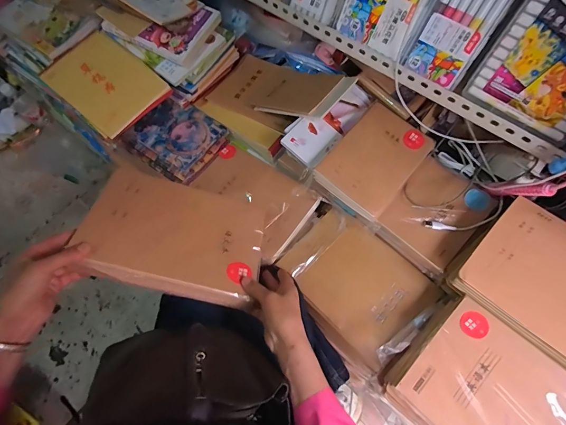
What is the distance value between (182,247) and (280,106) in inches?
16.69

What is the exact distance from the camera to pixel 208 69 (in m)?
0.782

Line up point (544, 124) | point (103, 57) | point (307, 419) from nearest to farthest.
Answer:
point (307, 419)
point (544, 124)
point (103, 57)

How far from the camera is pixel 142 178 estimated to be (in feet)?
1.781

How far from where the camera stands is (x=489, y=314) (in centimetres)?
49.7

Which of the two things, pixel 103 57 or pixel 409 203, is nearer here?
pixel 409 203

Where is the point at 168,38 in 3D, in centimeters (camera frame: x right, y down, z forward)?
(-26.3, -39.9, 74.2)

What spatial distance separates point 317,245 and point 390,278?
150mm

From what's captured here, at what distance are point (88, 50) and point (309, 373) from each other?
85.9 cm

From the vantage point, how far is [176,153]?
2.417 ft

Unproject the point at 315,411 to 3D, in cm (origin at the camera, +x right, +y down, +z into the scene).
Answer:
(3.7, 22.5, 36.6)

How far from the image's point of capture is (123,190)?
0.515m

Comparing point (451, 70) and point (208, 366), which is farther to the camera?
point (451, 70)

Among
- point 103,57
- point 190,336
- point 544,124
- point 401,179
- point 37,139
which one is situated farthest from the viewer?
point 37,139

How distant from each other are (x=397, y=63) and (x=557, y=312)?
1.494 feet

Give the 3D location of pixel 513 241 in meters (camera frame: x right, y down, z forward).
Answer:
(0.372, 0.047, 0.519)

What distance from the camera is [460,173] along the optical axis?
0.646 metres

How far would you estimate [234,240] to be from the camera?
532 millimetres

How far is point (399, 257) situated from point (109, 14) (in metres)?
0.855

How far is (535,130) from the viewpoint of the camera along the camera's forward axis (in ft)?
1.608

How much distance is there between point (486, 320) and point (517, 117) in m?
0.315

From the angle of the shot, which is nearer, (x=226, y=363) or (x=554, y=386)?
(x=226, y=363)

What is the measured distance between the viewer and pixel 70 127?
3.158 ft
